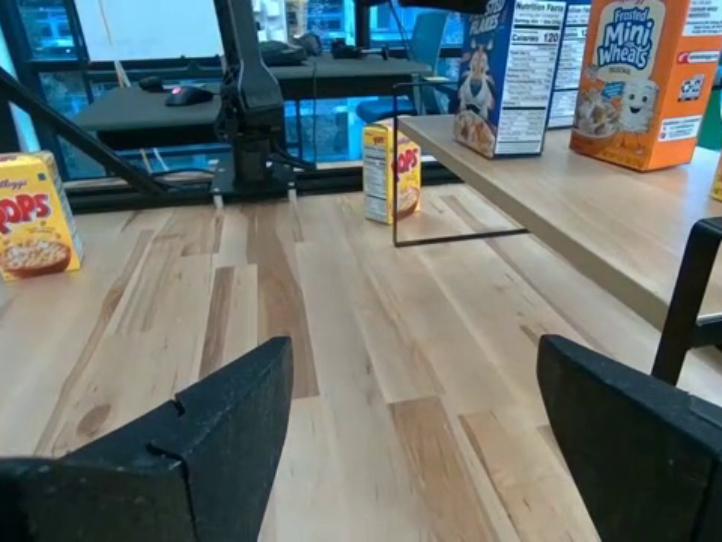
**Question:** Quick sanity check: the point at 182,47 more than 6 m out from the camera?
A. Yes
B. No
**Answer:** B. No

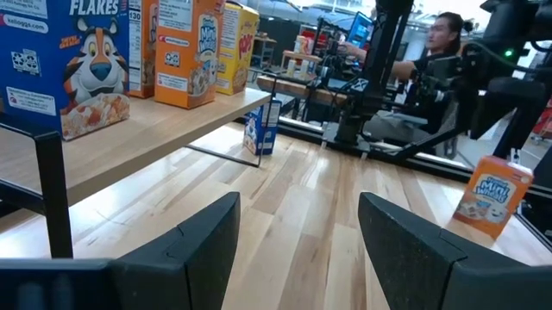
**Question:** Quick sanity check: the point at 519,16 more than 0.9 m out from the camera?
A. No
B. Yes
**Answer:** A. No

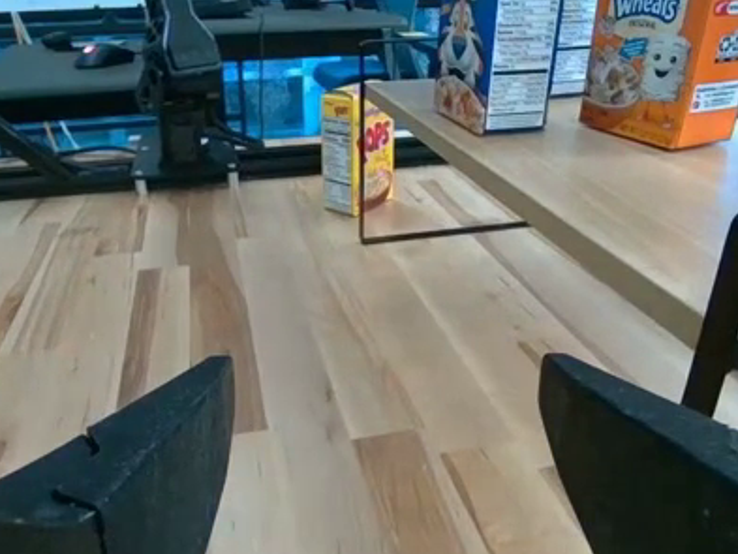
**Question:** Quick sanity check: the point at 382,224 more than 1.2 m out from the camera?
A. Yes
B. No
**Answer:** B. No

